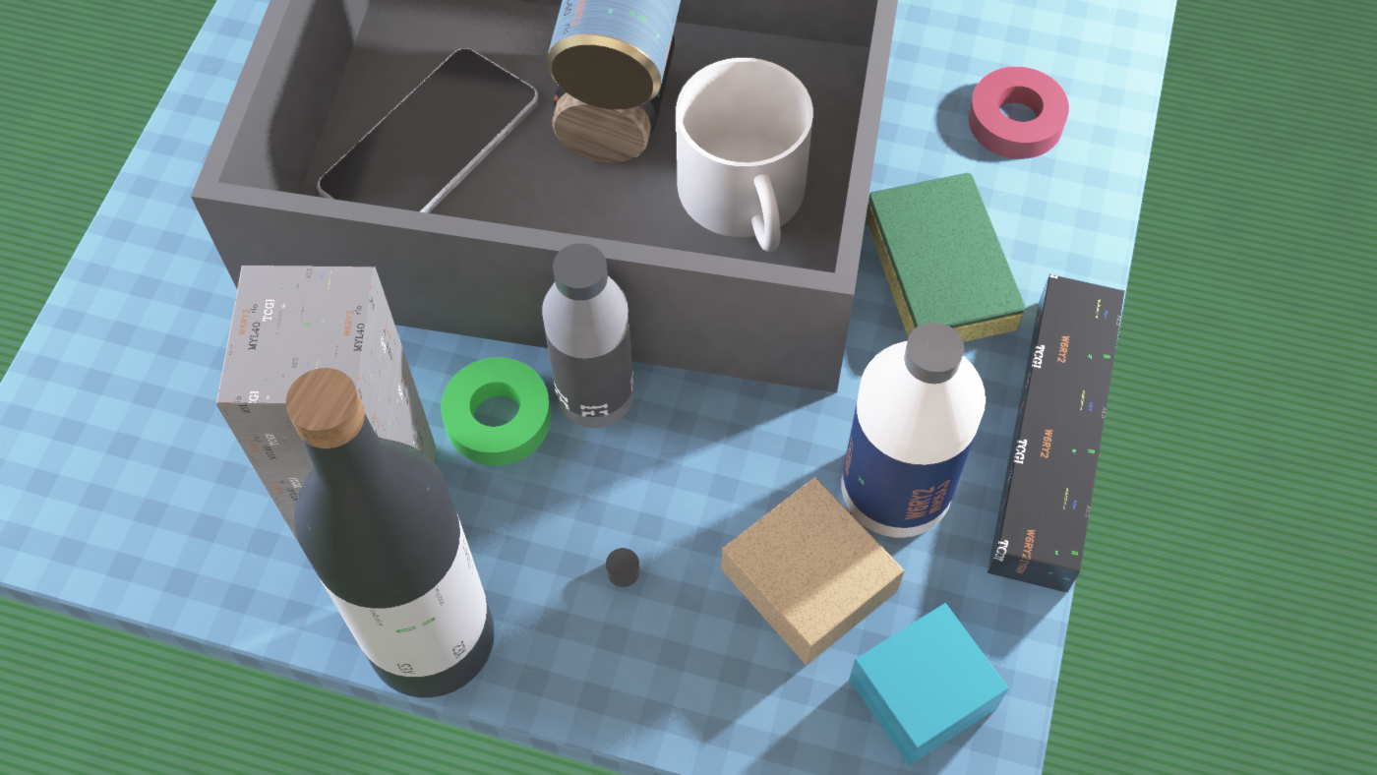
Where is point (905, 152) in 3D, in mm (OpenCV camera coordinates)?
(153, -165, 1076)

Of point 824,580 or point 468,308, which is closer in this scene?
point 824,580

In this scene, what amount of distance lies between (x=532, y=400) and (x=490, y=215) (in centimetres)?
15.8

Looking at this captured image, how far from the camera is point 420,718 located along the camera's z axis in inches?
72.01

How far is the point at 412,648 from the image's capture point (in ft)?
2.670

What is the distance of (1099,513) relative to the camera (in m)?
1.952

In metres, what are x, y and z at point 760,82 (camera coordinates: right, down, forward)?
(0.049, -0.205, 1.025)

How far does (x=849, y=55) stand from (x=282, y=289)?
1.660 ft

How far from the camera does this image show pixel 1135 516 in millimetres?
1950

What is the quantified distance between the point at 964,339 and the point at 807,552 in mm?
198

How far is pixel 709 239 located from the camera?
1038 millimetres

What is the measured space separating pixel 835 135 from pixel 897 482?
314mm

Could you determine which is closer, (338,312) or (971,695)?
(338,312)

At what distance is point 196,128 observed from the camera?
108.9 cm

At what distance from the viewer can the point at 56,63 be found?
2.311 m

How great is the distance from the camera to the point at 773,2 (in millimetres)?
1094

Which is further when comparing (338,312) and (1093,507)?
(1093,507)

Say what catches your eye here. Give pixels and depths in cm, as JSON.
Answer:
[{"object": "sponge", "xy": [944, 258], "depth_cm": 99.9}]
